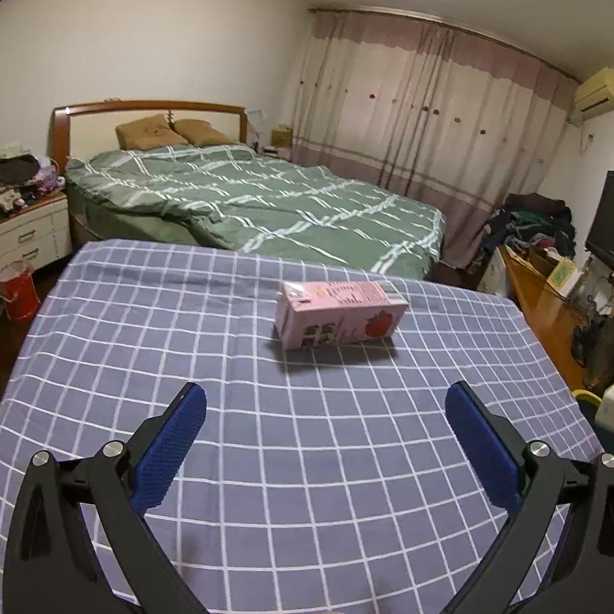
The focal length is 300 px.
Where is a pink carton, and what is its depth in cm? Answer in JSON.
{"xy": [315, 313], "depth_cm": 24.2}
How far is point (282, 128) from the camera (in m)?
2.970
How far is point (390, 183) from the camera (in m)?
2.756
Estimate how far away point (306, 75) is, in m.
2.582
